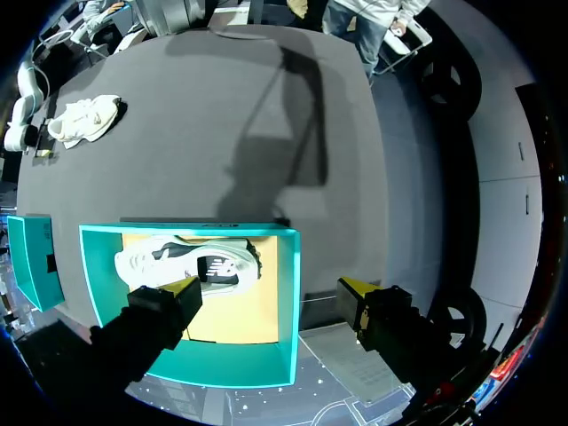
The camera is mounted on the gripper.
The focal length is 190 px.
Which is the more distant of the surface at 432,199 and the surface at 353,278?
Answer: surface at 432,199
I need to know which of the surface at 153,132 and the surface at 376,265 is farther from the camera.
Answer: surface at 376,265
Distance, the surface at 376,265 to the surface at 432,199, in centimetres?
Answer: 162.2
What's the distance to the surface at 256,57 from the camera position, in centimetres?
Answer: 36.8
